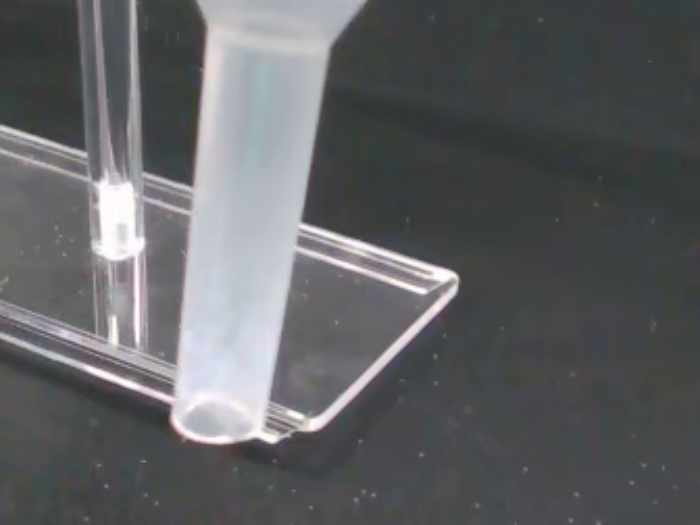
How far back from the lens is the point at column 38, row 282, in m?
0.399

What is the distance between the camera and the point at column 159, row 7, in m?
0.642

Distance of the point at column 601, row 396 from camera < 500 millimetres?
yes

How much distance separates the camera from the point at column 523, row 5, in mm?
687

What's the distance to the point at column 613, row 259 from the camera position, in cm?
44.6

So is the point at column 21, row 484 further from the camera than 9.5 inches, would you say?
yes

